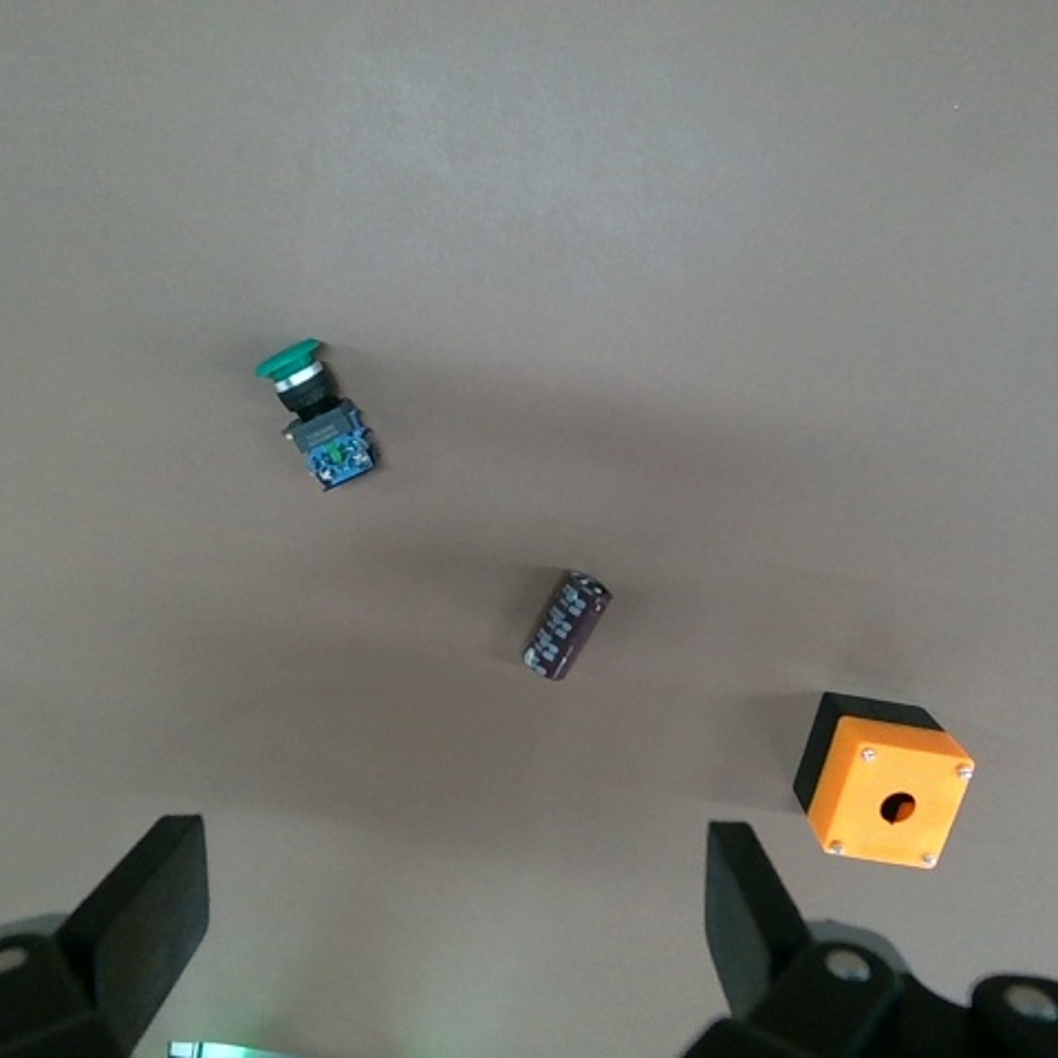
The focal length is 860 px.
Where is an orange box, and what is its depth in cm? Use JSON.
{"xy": [884, 776], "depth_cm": 49.5}
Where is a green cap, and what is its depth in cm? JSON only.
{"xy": [292, 358], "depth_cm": 45.8}
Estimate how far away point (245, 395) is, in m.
0.490
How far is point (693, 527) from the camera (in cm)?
51.4
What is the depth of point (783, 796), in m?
0.571
